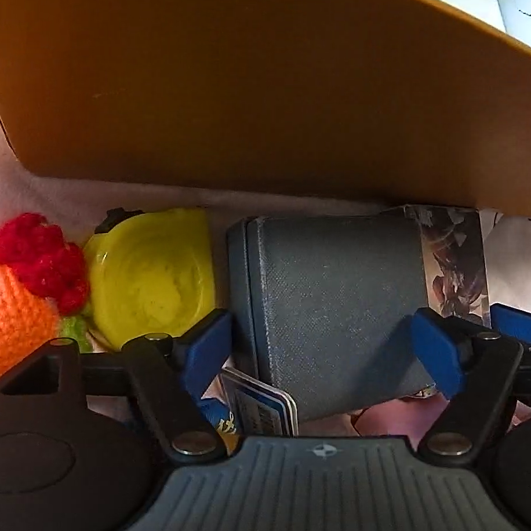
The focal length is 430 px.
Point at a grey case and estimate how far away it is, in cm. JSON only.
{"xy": [328, 289], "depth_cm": 13.9}
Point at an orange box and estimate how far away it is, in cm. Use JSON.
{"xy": [217, 59], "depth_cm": 7.5}
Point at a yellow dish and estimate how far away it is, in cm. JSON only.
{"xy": [150, 278], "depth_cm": 12.7}
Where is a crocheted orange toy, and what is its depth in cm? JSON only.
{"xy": [2, 314], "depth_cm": 8.2}
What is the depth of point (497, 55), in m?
0.077
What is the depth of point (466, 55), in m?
0.078
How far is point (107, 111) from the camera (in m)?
0.088
